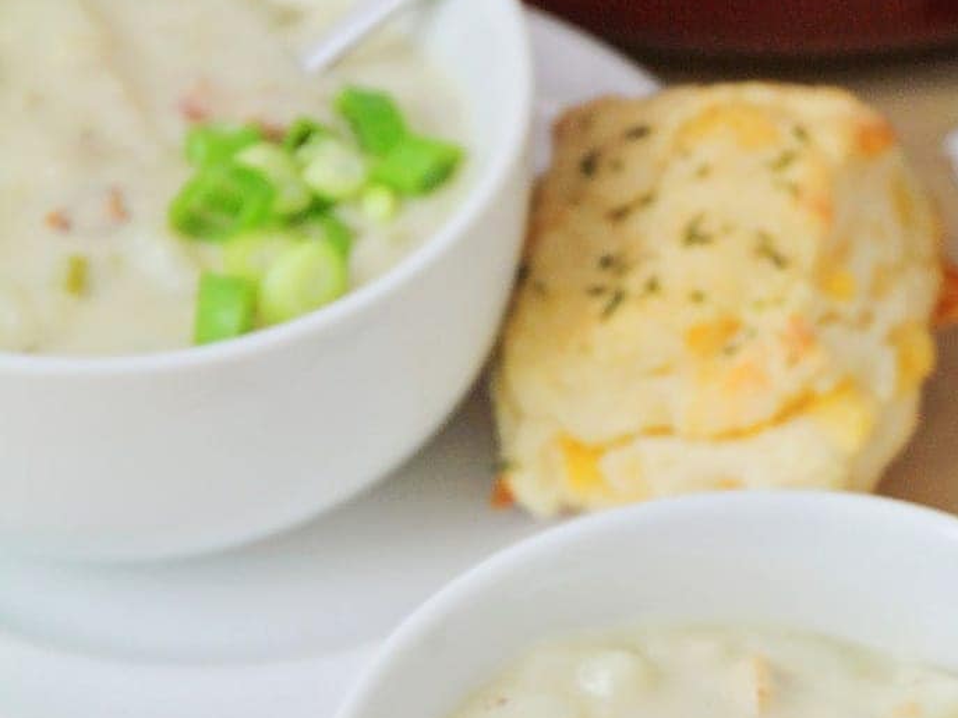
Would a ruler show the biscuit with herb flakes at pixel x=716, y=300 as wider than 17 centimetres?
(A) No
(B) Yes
A
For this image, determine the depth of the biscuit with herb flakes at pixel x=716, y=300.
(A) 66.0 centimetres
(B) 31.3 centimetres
A
